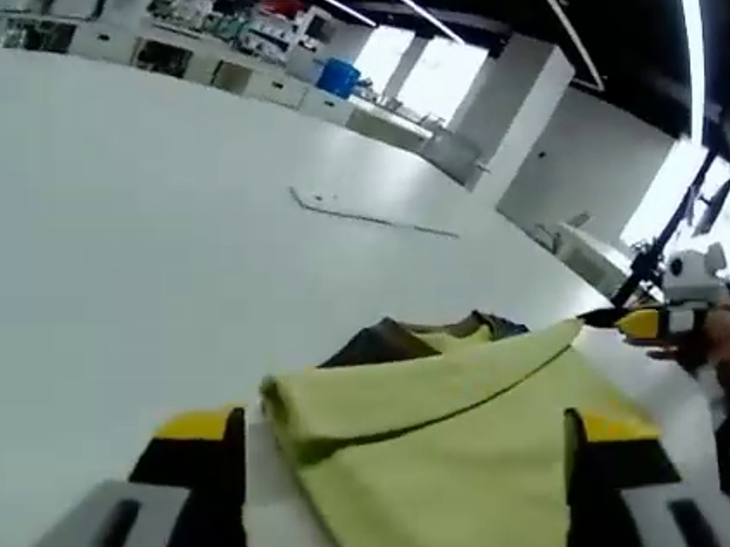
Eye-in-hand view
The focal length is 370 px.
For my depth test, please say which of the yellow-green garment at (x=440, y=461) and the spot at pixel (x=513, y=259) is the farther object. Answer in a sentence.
Between the yellow-green garment at (x=440, y=461) and the spot at pixel (x=513, y=259), the greater distance from the camera belongs to the spot at pixel (x=513, y=259).
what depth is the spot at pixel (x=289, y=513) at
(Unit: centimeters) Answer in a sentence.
In camera coordinates, the spot at pixel (x=289, y=513) has a depth of 12.2 cm.
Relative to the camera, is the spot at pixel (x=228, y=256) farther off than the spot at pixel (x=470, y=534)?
Yes.
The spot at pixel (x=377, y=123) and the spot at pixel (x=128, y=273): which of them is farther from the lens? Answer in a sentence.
Checking the spot at pixel (x=377, y=123) against the spot at pixel (x=128, y=273), the farther from the camera turns out to be the spot at pixel (x=377, y=123).
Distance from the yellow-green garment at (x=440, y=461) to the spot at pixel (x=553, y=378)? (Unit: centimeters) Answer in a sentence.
As the crow flies, the spot at pixel (x=553, y=378) to the yellow-green garment at (x=440, y=461) is 18.5 cm.
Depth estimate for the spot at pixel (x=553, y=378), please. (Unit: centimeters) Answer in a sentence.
Looking through the camera, the spot at pixel (x=553, y=378) is about 29.8 cm away.
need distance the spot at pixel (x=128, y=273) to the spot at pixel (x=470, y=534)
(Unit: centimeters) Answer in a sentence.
As the crow flies, the spot at pixel (x=128, y=273) to the spot at pixel (x=470, y=534) is 23.4 cm.
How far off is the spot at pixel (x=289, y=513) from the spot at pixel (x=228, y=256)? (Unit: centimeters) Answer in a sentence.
The segment joining the spot at pixel (x=228, y=256) and the spot at pixel (x=289, y=513) has a length of 18.3 cm.
